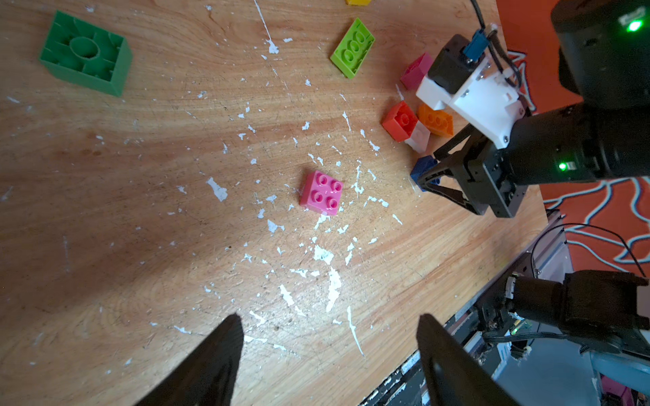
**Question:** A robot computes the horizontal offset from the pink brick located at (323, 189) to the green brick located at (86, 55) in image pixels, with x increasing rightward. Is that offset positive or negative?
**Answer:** negative

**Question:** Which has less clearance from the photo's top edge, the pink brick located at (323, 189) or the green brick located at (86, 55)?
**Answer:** the green brick

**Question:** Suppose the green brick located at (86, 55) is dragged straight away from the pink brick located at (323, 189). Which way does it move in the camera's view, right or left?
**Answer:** left

